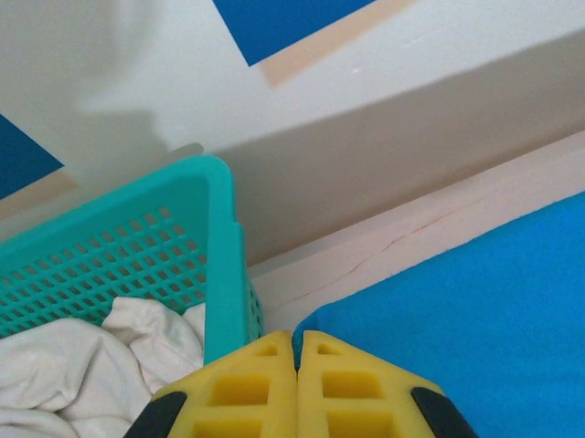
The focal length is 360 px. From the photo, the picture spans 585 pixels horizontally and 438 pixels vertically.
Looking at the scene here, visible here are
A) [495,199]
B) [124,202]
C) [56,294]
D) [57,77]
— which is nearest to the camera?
[57,77]

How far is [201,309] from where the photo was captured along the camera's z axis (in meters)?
0.25

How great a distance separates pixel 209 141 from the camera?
0.21 meters

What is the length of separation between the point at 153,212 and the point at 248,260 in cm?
10.2

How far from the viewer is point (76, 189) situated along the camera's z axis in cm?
21.8

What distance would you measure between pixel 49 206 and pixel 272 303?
0.509 ft

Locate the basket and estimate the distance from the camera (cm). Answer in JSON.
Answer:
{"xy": [220, 255], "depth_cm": 14.5}

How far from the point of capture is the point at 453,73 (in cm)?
20.3

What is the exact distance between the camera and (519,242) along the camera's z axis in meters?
0.18

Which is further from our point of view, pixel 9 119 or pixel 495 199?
pixel 495 199

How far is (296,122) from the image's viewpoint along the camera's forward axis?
0.21 m

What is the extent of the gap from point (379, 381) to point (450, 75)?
7.52 inches

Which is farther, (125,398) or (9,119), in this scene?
(125,398)

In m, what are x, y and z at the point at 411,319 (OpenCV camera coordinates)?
(0.058, 0.050, 0.176)

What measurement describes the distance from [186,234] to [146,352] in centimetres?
8.1

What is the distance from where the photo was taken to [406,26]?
0.591 feet

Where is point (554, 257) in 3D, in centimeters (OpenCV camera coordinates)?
(13.1, 2.0, 17.8)

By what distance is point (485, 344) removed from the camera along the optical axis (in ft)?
0.55
